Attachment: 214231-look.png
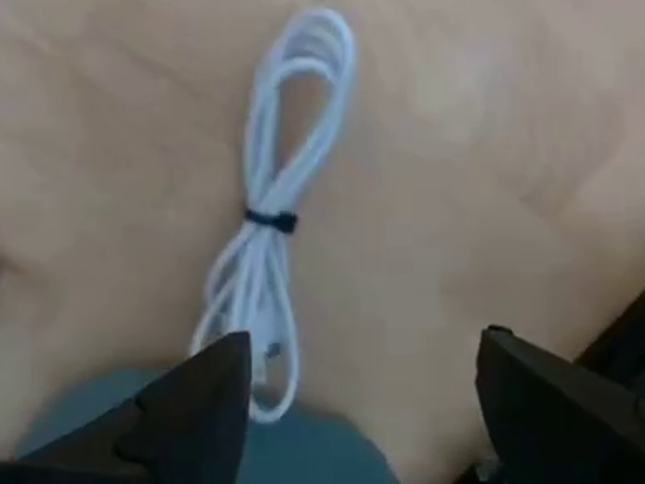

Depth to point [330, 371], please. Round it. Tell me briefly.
23 cm or so.
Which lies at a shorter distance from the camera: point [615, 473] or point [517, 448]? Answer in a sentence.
The closer one is point [615, 473].
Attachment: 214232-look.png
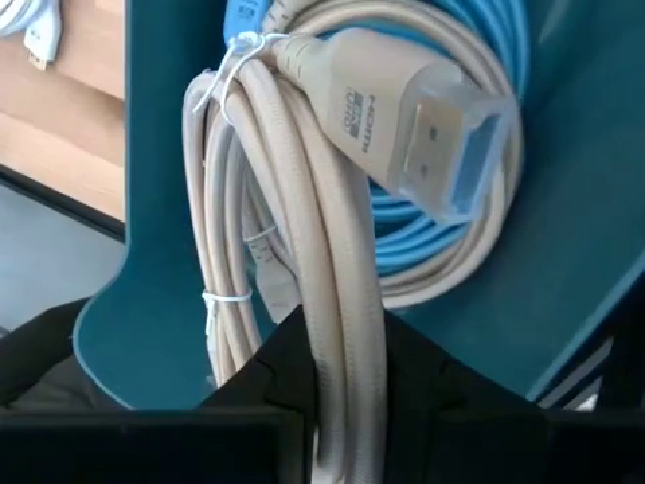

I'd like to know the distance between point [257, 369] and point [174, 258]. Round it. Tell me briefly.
Approximately 19 cm.
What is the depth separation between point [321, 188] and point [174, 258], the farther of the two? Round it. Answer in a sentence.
It's 16 cm deeper.
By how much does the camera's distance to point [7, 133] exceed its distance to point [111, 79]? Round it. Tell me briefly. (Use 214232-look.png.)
by 4 cm
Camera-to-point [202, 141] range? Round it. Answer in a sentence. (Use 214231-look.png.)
It's roughly 17 cm from the lens.
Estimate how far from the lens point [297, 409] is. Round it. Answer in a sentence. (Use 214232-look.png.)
I'd estimate 6 cm.
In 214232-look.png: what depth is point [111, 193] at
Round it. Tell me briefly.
Estimated at 30 cm.
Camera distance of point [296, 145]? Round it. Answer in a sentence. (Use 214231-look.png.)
It's about 18 cm away.
